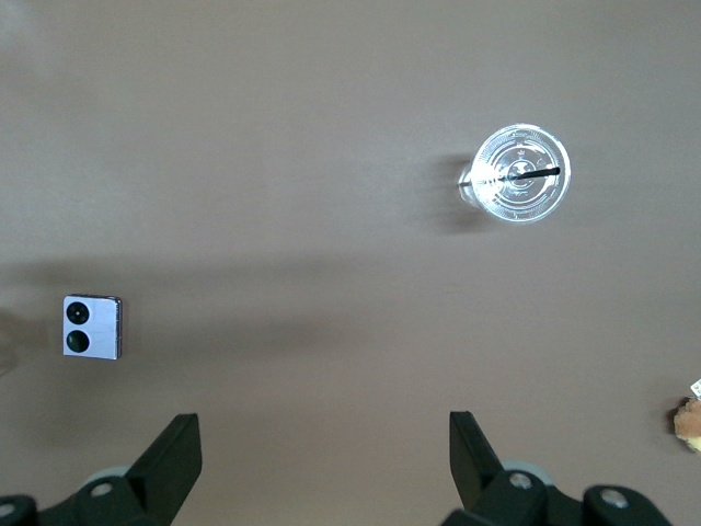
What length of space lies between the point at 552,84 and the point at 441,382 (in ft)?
1.363

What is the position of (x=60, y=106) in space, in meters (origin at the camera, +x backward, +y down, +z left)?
(-0.557, -0.210, 0.388)

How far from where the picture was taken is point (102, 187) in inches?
22.34

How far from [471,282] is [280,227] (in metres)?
0.264

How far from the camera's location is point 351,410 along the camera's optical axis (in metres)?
0.590

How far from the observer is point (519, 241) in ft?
1.830

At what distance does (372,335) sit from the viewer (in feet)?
1.896

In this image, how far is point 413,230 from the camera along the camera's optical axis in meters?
0.561

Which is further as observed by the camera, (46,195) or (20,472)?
(20,472)

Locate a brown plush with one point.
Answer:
(688, 424)

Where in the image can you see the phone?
(92, 328)

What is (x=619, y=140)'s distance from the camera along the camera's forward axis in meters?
0.539

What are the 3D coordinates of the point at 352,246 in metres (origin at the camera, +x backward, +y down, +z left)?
(-0.566, -0.025, 0.001)

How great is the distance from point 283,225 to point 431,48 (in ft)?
0.967

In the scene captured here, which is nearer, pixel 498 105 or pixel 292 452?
pixel 498 105

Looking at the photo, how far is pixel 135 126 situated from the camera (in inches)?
21.93

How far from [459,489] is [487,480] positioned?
0.026 meters

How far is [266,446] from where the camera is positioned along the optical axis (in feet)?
1.969
